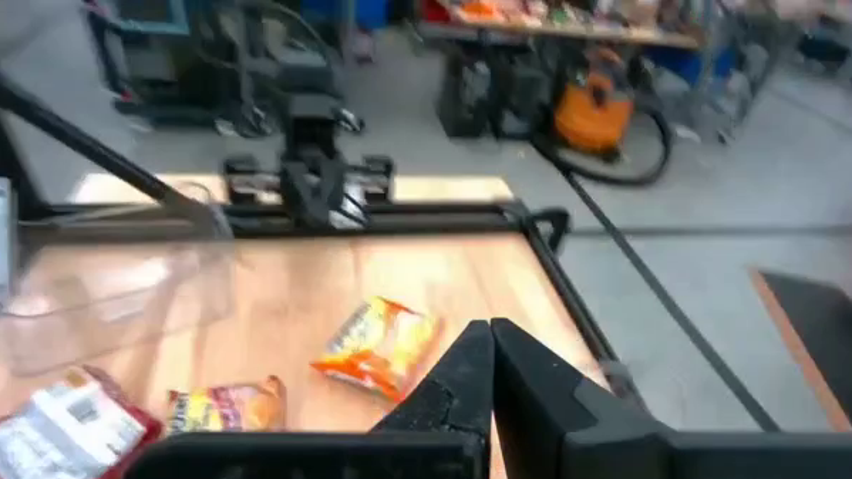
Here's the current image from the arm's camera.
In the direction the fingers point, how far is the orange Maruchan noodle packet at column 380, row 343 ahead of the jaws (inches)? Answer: The approach depth from the fingertips to the orange Maruchan noodle packet at column 380, row 343 is about 14.5 inches.
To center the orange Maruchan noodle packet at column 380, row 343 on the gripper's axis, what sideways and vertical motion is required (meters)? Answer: To line the gripper up with the orange Maruchan noodle packet at column 380, row 343 in its own frame, it should move 0.083 meters left and 0.224 meters down.
